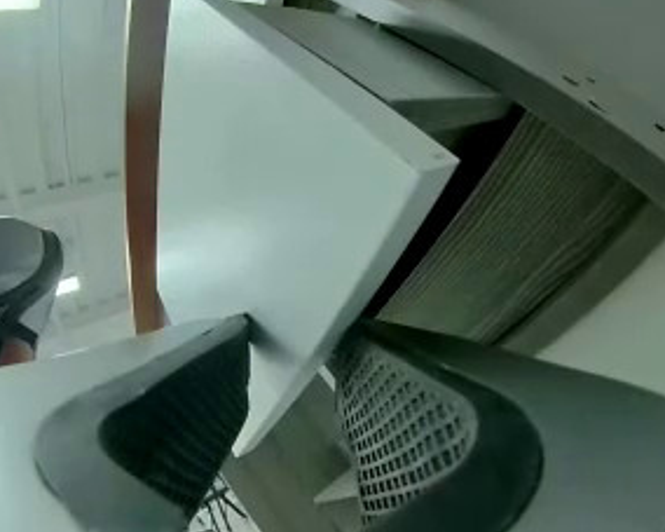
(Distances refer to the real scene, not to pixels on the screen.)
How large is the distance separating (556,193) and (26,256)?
7.18 inches

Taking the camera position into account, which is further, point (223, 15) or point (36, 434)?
point (223, 15)

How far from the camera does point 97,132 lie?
219.4 cm

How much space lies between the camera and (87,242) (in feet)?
9.52

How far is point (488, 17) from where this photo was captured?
39.2cm

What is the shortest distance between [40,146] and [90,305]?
218.8 centimetres

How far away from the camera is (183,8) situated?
84 millimetres

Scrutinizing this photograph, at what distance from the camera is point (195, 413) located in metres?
0.09

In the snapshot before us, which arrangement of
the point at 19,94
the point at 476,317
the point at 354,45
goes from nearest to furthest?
the point at 354,45, the point at 476,317, the point at 19,94

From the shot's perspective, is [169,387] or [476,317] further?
[476,317]

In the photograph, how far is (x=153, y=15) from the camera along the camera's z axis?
0.22 metres

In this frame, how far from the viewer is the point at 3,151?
178.6 cm

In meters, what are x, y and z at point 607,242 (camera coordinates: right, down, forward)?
(0.097, -0.002, 0.113)

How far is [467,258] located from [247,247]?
0.09 meters

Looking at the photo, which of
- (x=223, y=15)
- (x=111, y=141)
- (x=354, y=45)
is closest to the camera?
(x=223, y=15)

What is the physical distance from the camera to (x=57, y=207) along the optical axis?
7.821 ft

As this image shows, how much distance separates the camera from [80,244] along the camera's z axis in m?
2.88

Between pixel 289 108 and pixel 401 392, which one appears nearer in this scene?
pixel 289 108

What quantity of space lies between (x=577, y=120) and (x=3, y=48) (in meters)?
2.62

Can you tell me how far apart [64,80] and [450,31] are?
265.2 cm

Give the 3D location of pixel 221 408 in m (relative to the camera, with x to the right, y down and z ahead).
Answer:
(-0.031, 0.042, 0.102)

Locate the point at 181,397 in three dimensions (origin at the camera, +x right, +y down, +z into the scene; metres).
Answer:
(-0.034, 0.032, 0.082)

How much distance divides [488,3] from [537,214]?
44.5cm
